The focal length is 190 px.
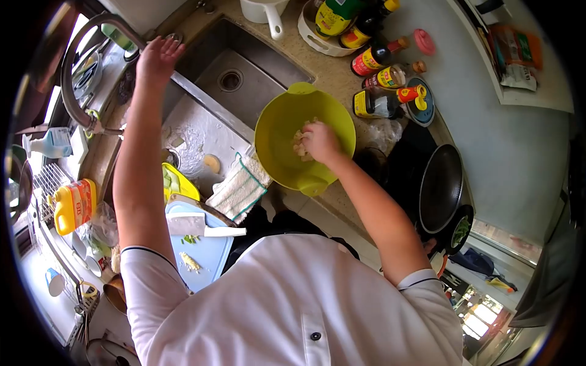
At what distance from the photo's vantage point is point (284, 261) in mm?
313

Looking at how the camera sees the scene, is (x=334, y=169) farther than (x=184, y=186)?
No

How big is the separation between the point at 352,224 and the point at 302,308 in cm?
42.6

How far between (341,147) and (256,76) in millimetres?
477

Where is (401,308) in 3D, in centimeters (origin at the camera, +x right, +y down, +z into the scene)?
(14.1, 17.4, 17.9)

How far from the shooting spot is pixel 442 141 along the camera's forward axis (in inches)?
24.41

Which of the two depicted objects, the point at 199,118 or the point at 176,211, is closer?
the point at 176,211

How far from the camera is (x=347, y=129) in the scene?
431 mm

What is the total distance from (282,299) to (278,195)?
1073 mm

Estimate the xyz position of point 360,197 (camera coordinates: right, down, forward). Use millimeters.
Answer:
(127, 35, 359)

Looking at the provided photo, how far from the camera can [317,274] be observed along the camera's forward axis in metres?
0.269

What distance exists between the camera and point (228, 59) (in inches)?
23.55

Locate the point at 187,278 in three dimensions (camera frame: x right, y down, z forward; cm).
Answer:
(-36.7, 33.2, 48.9)

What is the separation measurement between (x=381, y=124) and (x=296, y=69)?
31.7 centimetres

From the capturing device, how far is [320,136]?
1.349 feet

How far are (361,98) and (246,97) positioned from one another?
43.1cm

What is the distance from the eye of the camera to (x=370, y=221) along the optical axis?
1.123 feet

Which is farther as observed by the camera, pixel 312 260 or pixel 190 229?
pixel 190 229

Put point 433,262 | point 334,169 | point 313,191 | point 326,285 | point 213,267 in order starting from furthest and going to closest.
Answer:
point 433,262 > point 213,267 > point 313,191 > point 334,169 > point 326,285

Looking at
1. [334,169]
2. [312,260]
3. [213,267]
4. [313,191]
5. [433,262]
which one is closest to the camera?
[312,260]

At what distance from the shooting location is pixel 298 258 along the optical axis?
31.8cm

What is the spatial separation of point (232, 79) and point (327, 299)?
0.828 meters

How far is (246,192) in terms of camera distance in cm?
50.2
